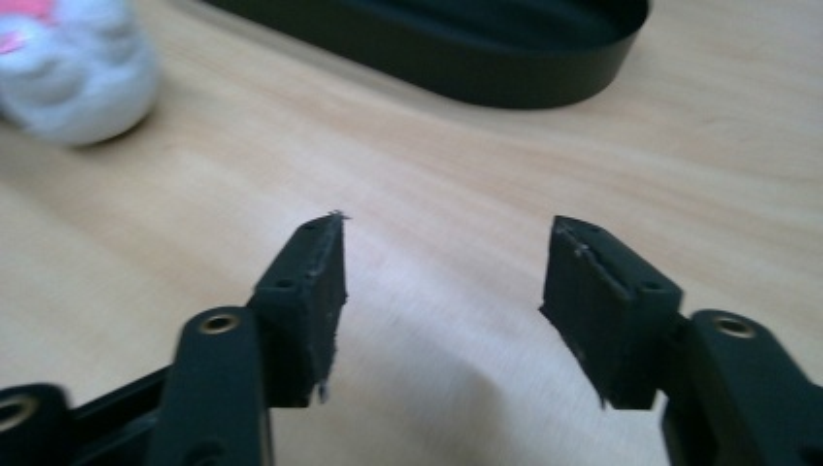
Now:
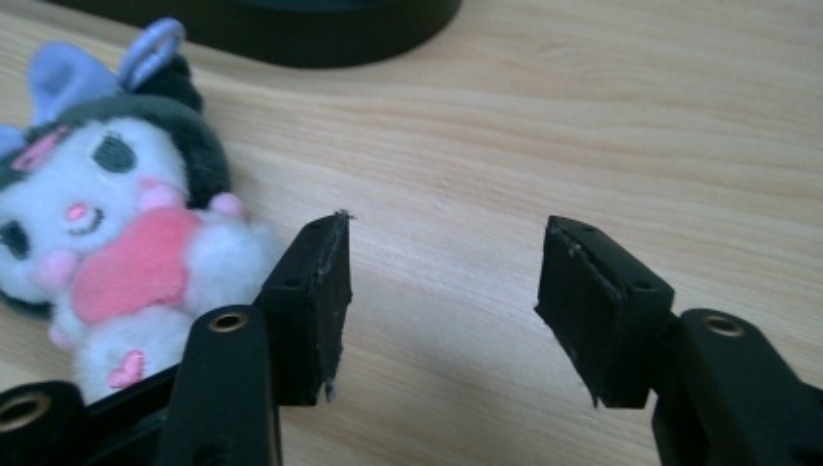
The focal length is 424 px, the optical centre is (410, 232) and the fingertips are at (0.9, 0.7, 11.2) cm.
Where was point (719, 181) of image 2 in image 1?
out of view
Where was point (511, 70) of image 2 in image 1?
[677, 136]
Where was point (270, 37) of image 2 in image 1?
[450, 70]
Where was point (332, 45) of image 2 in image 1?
[508, 86]
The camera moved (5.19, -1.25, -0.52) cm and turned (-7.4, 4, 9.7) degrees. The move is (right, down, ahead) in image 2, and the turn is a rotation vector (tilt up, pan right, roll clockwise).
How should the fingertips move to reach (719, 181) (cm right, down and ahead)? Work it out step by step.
In image 1: out of view, so can't triangulate
Estimated depth ≈ 17.3 cm
Right of the camera = (x - centre x) × depth / focal length = (719 - 410) × 17.3 / 424 = 12.6 cm
Down from the camera = (y - centre y) × depth / focal length = (181 - 232) × 17.3 / 424 = -2.1 cm
Offset = (right, down, depth) - fingertips = (12.6, -2.1, 17.3) - (0.9, 0.7, 11.2) = (11.7, -2.8, 6.1) cm
If I closed now, would that point be between the fingertips? no
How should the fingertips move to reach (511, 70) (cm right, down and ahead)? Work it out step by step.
In image 1: (677, 136)
Lens distortion: small
Corrected for the turn = (677, 136) rotated by (7.4, -4, -9.7) degrees = (624, 40)
Disparity in x = 624 - 511 = 113 px
Pixels from centre = 624 - 410 = 214 px
Depth = (focal length × move right - pixels from centre × move ahead) / disparity = (424 × 5.19 - 214 × (-0.52)) / 113 = (2200.56 - (-111.28)) / 113 = 2311.84 / 113 = 20.5 cm
Right of the camera = (x - centre x) × depth / focal length = (511 - 410) × 20.5 / 424 = 4.9 cm
Down from the camera = (y - centre y) × depth / focal length = (70 - 232) × 20.5 / 424 = -7.8 cm
Offset = (right, down, depth) - fingertips = (4.9, -7.8, 20.5) - (0.9, 0.7, 11.2) = (4.0, -8.5, 9.3) cm
If I closed now, would that point be between the fingertips? no
